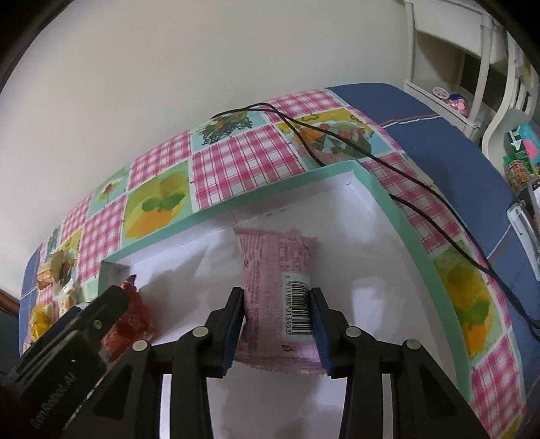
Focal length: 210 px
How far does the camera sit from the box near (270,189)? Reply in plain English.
Roughly 0.176 m from the viewpoint.
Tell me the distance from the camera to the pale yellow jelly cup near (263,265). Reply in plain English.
There isn't a pale yellow jelly cup in this view.
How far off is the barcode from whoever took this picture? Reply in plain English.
It's about 0.109 m away.
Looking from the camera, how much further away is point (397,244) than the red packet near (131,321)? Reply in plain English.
Looks like 0.026 m.
